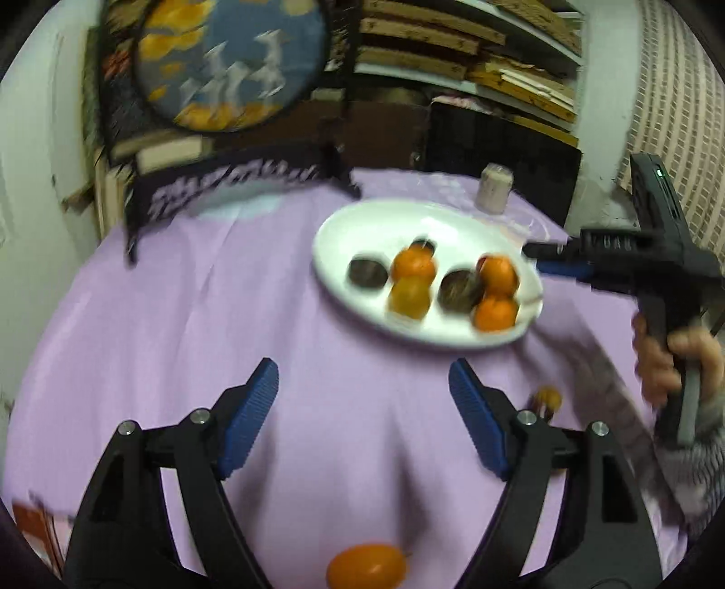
Check whether the distance from the camera to the spot at pixel <178, 276> is below 0.2m.
No.
Which is more close to camera, the spot at pixel <251, 415> or the spot at pixel <366, 227>? Answer in a sentence.
It looks like the spot at pixel <251, 415> is nearer.
Checking: how far is the spot at pixel <224, 245> from my camera right now? Tell me briefly.
0.322m, roughly.
how far away is the spot at pixel <280, 70> from the camera in this shot
Tell me briefly.
0.308m.
depth from camera for the spot at pixel <562, 296>
Tell me briefly.
About 0.305m from the camera.
How far apart are the spot at pixel <280, 70> and the spot at pixel <224, 245> in real space, point to point? Tell me briefly.
Approximately 0.273m.
Find the depth of the spot at pixel <244, 443>. Tell me briefly.
0.073m or so.
